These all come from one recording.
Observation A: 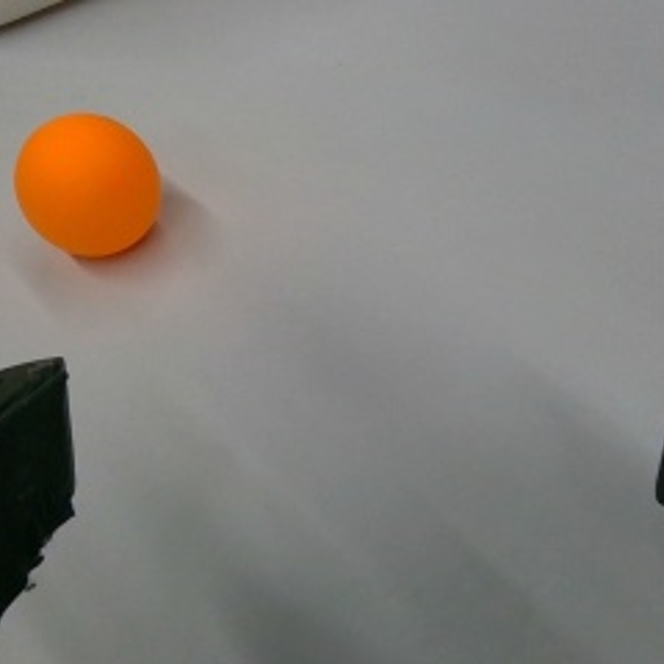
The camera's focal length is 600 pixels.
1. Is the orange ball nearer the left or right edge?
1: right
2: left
2
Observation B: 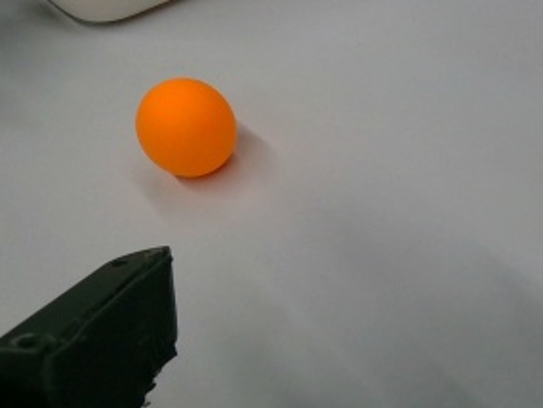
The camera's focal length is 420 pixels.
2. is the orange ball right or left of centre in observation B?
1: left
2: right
1
